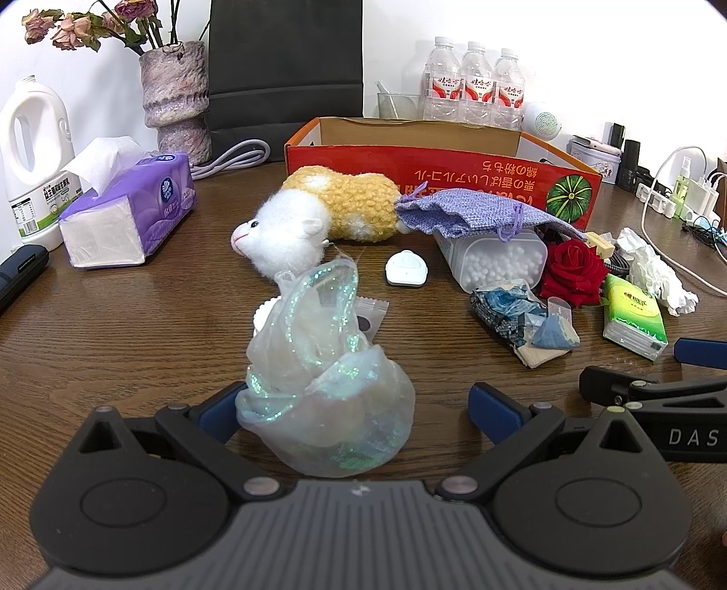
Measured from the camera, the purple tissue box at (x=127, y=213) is 22.0 centimeters away.
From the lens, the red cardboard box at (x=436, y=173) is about 28.1 centimeters away.
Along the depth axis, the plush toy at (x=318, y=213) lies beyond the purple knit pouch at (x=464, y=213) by 4.3 centimeters.
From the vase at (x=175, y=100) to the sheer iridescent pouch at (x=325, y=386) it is 58.0 centimeters.
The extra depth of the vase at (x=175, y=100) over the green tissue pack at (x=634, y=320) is 25.9 centimeters.
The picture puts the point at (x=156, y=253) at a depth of 26.8 centimeters.
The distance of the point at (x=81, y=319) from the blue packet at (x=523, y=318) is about 30.6 centimeters.
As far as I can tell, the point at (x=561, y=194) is 28.8 centimeters from the camera.
